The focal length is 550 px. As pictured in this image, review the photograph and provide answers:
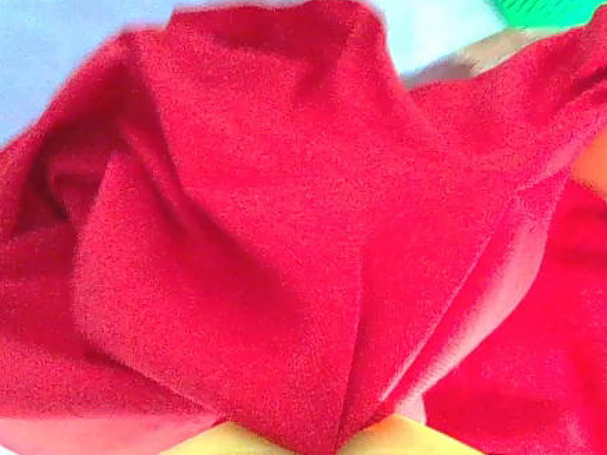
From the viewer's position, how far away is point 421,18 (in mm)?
414

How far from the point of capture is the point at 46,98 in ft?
0.875

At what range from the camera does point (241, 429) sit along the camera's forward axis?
78 mm

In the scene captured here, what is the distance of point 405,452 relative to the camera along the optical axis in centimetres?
7.2

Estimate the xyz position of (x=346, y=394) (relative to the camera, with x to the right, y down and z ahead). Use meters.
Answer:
(0.007, 0.026, 0.085)

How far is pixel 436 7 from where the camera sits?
42.7 centimetres

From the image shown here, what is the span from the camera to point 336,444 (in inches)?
2.90

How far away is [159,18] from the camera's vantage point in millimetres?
306

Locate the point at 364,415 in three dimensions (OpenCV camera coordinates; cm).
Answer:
(0.9, 2.8, 8.0)

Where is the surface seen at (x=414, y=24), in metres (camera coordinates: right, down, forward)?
(0.084, -0.154, 0.409)

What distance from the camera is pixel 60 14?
27.9 centimetres

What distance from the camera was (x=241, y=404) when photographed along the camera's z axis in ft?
0.279
